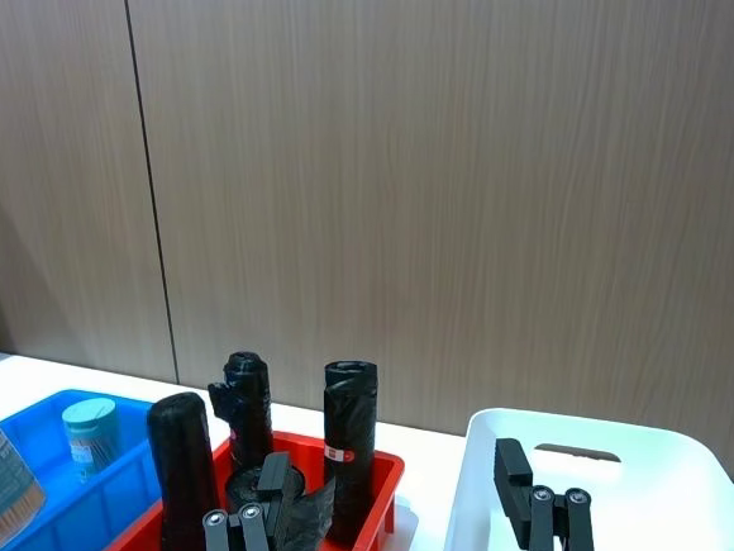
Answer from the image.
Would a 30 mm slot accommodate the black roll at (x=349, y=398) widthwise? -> No.
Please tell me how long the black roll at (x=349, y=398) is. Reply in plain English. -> At its longest, the black roll at (x=349, y=398) measures roughly 162 mm.
